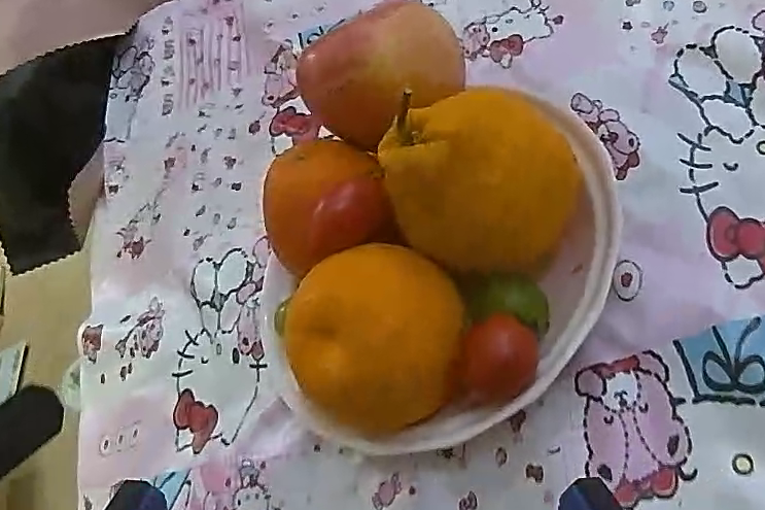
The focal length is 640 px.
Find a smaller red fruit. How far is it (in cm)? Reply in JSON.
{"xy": [498, 350], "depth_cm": 24.0}
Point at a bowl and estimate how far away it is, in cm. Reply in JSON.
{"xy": [584, 263], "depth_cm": 26.1}
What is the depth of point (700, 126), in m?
0.255
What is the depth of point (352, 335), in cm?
25.0
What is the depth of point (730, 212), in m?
0.237
